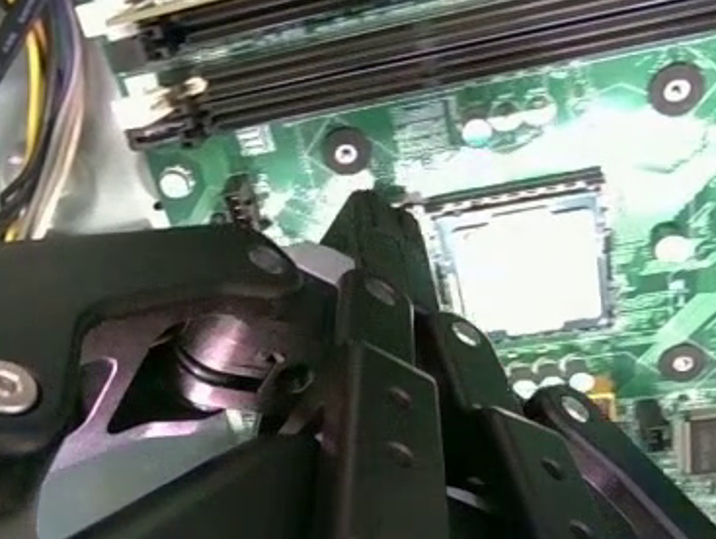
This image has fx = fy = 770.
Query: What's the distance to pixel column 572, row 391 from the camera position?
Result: Seen from the camera, pixel column 572, row 391 lies at a depth of 0.128 meters.
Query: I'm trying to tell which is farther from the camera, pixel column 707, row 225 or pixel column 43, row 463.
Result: Between pixel column 43, row 463 and pixel column 707, row 225, the one that lies farther from the camera is pixel column 707, row 225.
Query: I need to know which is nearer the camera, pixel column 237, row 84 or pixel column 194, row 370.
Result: For pixel column 237, row 84 versus pixel column 194, row 370, closer to the camera is pixel column 194, row 370.
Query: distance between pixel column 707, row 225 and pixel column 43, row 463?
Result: As the crow flies, pixel column 707, row 225 to pixel column 43, row 463 is 0.168 meters.
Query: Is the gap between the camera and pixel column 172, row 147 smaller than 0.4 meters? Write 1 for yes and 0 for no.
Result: 1
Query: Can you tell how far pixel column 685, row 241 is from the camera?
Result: The distance from the camera to pixel column 685, row 241 is 0.189 meters.
